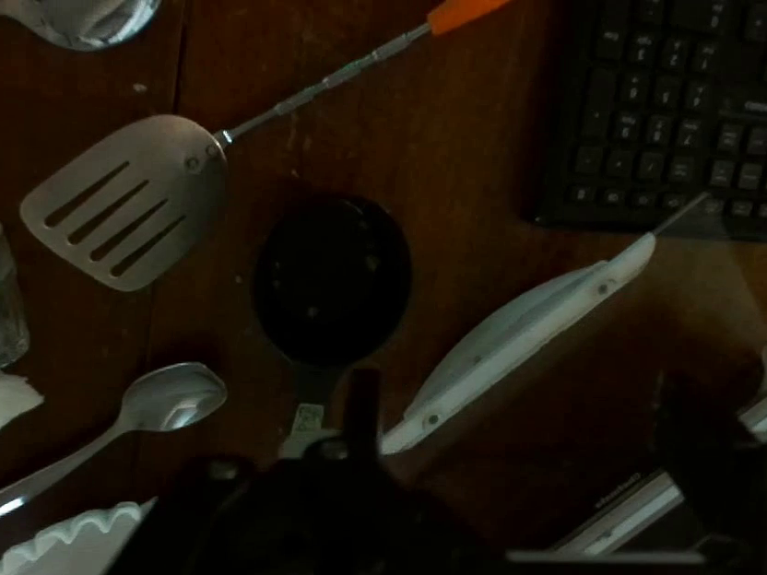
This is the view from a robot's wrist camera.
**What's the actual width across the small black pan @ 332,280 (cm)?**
About 8.6 cm.

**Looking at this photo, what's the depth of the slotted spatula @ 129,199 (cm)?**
32.6 cm.

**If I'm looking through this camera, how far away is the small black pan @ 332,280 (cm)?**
The camera is 37.1 cm from the small black pan @ 332,280.

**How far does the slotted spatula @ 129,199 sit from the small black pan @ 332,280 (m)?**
They're about 0.110 m apart.

